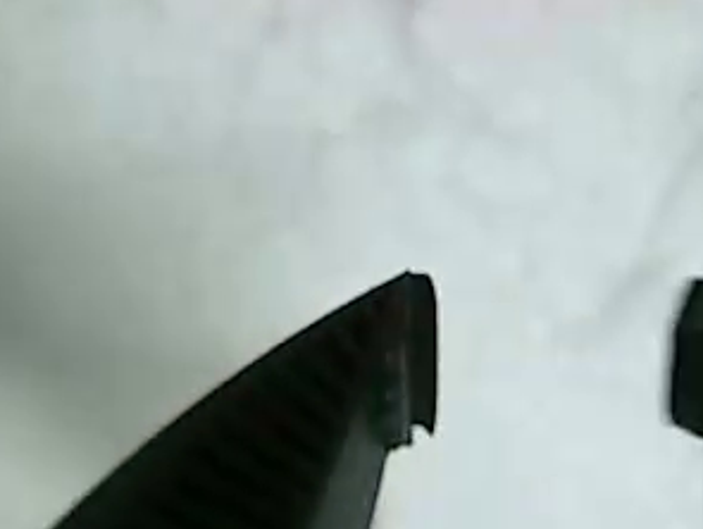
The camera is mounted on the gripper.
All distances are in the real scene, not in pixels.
The Euclidean distance from the spot at 227,284 to the spot at 8,394 measures 5.6cm.
The distance from the camera to the spot at 370,389 is 11.7cm.
A string stretched from the spot at 568,418 to the spot at 606,206 would measure 5.1cm.
In this image, the depth of the spot at 8,394 is roughly 24.2cm.
Along the optical axis, the spot at 568,418 is offset behind the spot at 508,103 by 3.4cm.
